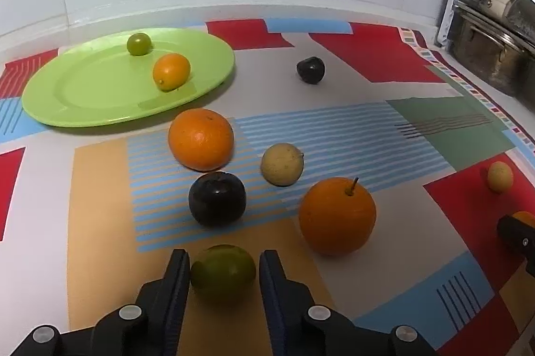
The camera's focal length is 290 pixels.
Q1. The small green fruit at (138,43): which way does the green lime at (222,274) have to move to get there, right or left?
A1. left

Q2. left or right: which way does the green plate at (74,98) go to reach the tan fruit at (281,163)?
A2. right

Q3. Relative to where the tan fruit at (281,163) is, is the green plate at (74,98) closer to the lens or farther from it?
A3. farther

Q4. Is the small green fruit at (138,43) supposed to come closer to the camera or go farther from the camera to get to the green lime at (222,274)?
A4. closer

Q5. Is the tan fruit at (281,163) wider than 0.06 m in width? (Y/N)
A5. N

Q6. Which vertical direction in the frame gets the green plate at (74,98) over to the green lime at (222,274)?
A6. down

